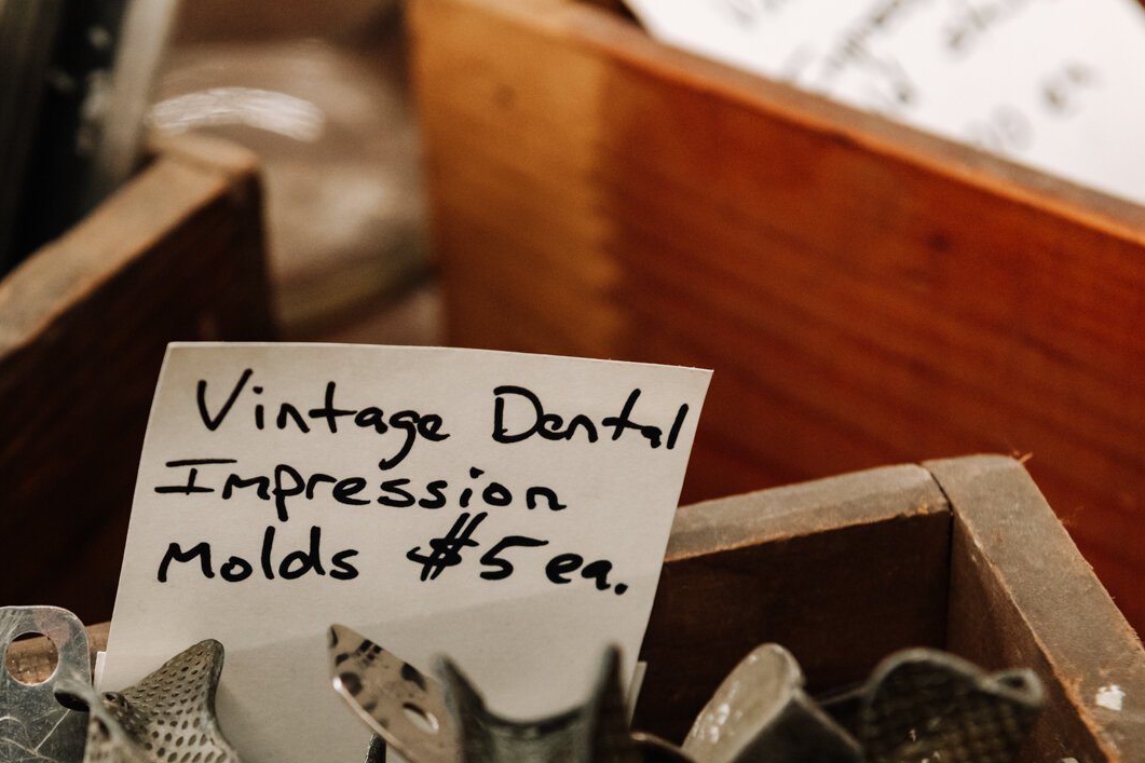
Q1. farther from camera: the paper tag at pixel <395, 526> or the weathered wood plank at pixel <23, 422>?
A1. weathered wood plank

